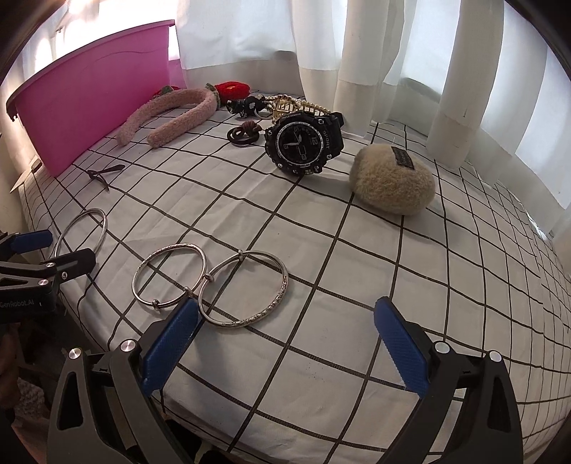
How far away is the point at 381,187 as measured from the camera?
0.143 meters

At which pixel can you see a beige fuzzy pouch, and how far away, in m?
(391, 182), 0.140 m

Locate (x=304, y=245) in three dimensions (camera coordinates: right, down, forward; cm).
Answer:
(1.2, 0.1, 14.2)

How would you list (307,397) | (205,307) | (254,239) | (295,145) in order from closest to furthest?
1. (307,397)
2. (205,307)
3. (254,239)
4. (295,145)

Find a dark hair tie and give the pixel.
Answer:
(244, 134)

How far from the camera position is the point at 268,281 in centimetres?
12.5

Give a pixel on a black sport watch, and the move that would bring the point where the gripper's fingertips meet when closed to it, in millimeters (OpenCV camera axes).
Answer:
[303,146], offset (13, -114, 33)

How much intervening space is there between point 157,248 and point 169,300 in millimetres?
41

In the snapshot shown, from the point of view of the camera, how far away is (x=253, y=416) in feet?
0.267

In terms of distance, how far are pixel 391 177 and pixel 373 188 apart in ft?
0.053

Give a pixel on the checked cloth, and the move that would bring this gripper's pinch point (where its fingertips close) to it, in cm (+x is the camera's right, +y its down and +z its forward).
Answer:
(428,286), offset (9.8, -0.7, -0.2)

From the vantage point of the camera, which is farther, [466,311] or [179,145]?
[179,145]

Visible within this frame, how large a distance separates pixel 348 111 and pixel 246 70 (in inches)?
9.65

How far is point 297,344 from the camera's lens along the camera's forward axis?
0.105m

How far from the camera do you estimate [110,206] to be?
0.506 feet

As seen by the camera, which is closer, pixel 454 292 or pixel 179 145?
pixel 454 292

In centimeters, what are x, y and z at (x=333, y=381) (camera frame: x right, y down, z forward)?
(2.4, 6.9, 9.4)

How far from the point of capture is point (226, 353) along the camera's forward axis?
3.92 inches

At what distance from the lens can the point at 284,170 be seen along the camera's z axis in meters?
0.184

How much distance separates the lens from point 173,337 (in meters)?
0.079

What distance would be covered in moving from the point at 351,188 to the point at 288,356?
0.139 metres
